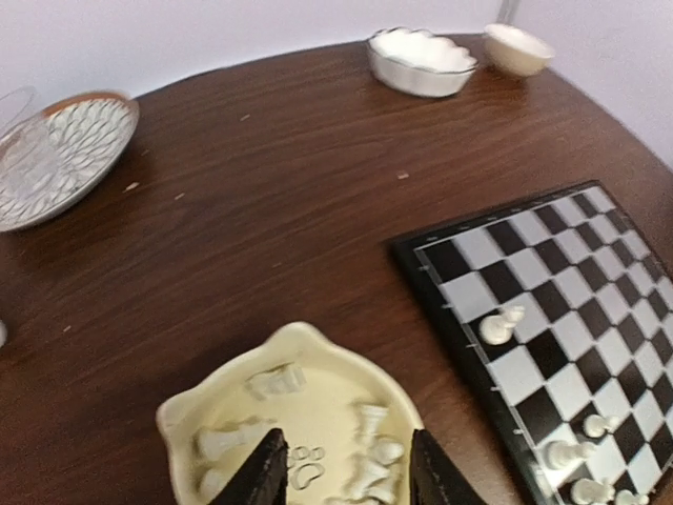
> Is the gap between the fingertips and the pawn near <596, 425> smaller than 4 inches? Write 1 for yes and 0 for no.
0
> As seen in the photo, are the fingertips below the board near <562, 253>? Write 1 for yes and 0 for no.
1
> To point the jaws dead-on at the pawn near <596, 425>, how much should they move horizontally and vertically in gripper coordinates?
right 6.5 inches, down 3.4 inches
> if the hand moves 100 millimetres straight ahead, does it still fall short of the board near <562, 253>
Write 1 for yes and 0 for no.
1
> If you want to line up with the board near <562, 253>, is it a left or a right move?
right
